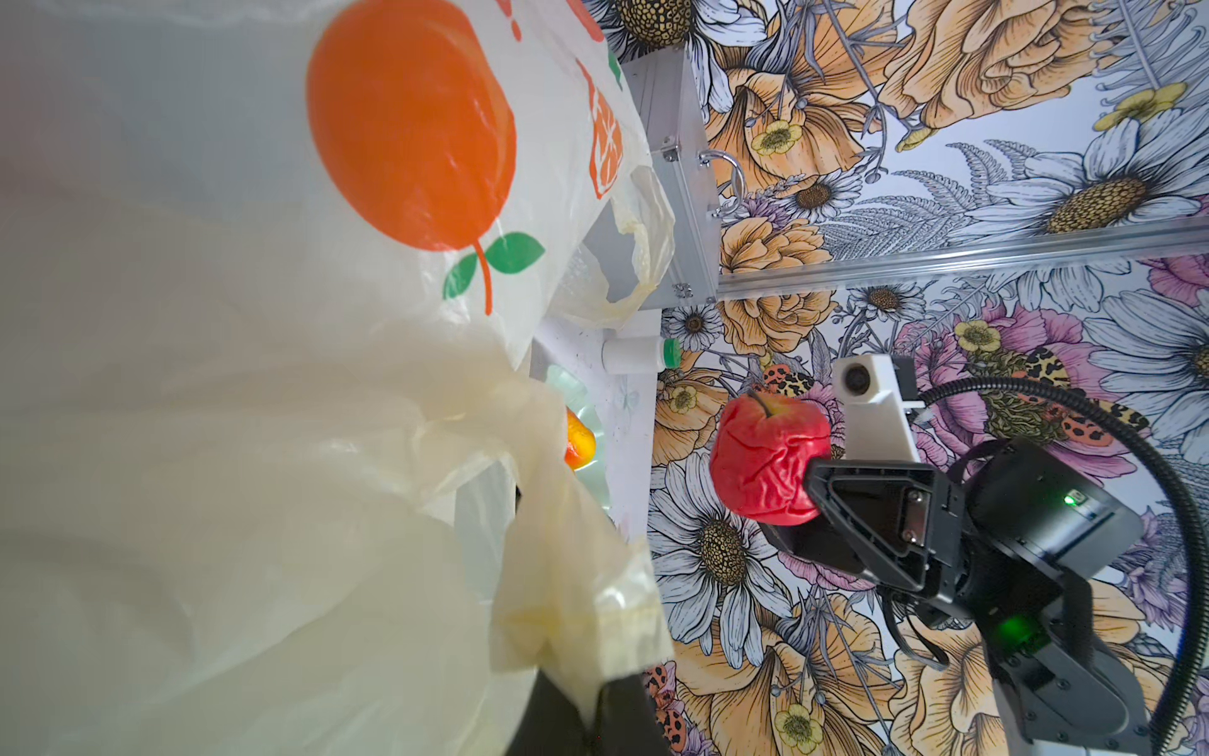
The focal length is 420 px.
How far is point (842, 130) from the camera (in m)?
0.59
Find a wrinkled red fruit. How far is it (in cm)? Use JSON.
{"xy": [774, 431], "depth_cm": 24.1}
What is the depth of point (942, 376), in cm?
74.4
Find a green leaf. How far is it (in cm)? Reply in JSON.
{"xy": [510, 261], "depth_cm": 13.3}
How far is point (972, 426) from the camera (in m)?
0.70
